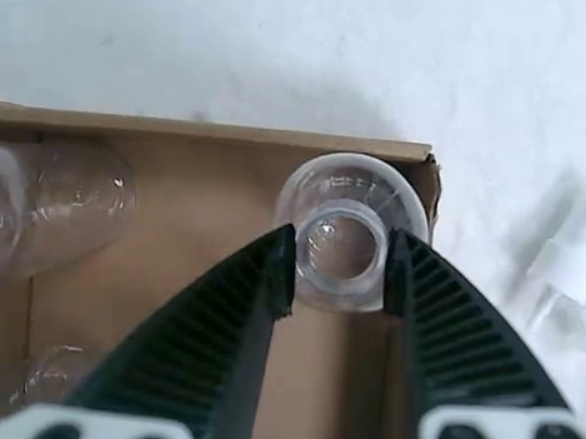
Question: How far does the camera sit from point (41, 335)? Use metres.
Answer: 0.253 m

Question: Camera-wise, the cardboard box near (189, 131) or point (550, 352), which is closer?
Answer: The cardboard box near (189, 131)

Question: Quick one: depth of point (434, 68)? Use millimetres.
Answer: 224 mm

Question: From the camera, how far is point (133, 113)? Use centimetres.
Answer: 24.1 cm

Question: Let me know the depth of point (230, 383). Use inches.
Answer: 3.7 in

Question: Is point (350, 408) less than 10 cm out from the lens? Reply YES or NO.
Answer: NO

